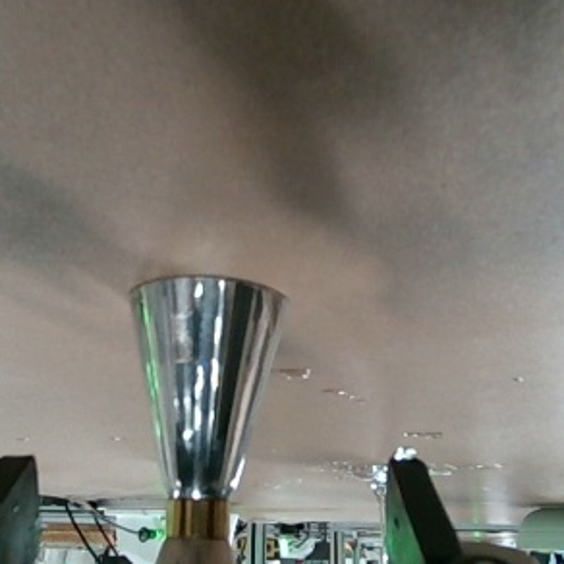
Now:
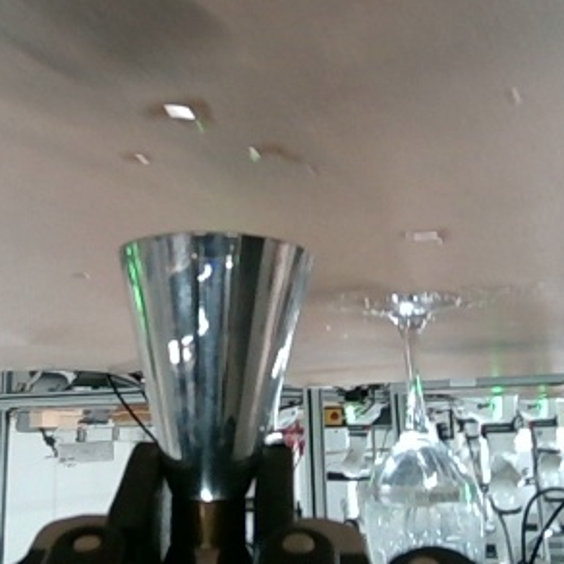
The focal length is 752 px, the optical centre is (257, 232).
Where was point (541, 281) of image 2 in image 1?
[503, 456]
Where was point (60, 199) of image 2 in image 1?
hidden
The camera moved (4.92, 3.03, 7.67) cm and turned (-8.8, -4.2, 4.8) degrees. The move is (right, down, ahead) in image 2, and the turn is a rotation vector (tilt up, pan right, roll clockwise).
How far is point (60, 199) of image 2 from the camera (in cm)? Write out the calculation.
Match in image 1: hidden, so can't triangulate
Depth by eye ~ 25.7 cm
